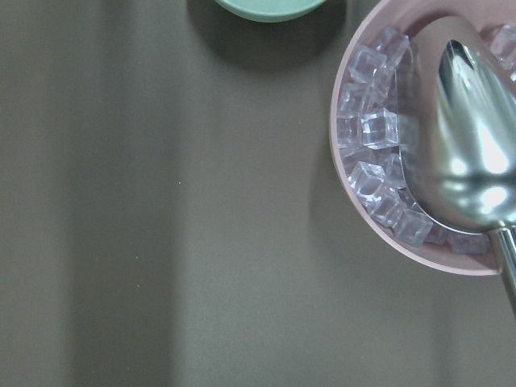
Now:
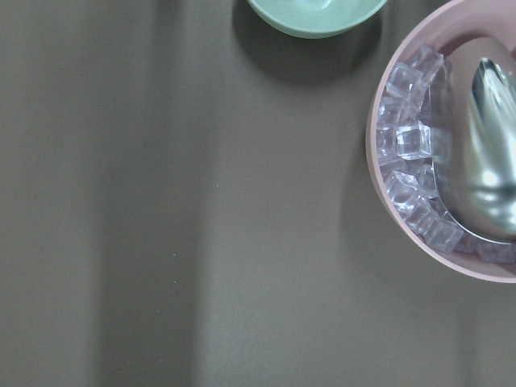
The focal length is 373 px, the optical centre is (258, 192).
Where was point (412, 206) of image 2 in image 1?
[379, 198]
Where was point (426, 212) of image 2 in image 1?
[395, 204]
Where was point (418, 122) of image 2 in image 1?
[383, 109]
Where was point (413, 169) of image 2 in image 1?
[380, 159]
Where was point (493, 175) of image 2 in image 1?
[461, 163]
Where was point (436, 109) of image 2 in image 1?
[402, 94]
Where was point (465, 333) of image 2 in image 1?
[441, 324]
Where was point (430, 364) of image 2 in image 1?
[406, 356]
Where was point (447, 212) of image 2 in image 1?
[415, 203]
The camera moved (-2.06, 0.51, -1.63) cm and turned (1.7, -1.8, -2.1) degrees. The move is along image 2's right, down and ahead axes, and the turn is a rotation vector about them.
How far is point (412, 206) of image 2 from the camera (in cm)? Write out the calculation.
In image 1: (379, 198)
Lens distortion: small
With the camera's turn undone = (379, 198) rotated by (-1.7, 1.8, 2.1) degrees = (392, 214)
Parallax in x = 392 − 412 = -20 px
Pixels from centre = 392 − 258 = 134 px
Depth = (focal length × move right − pixels from centre × move ahead) / parallax = (373 × (-2.06) − 134 × (-1.63)) / (-20) = (-768.38 − (-218.42)) / (-20) = -549.96 / (-20) = 27.5 cm
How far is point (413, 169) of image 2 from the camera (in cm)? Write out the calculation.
In image 1: (380, 159)
Lens distortion: small
With the camera's turn undone = (380, 159) rotated by (-1.7, 1.8, 2.1) degrees = (394, 175)
Parallax in x = 394 − 413 = -19 px
Pixels from centre = 394 − 258 = 136 px
Depth = (focal length × move right − pixels from centre × move ahead) / parallax = (373 × (-2.06) − 136 × (-1.63)) / (-19) = (-768.38 − (-221.68)) / (-19) = -546.7 / (-19) = 28.8 cm
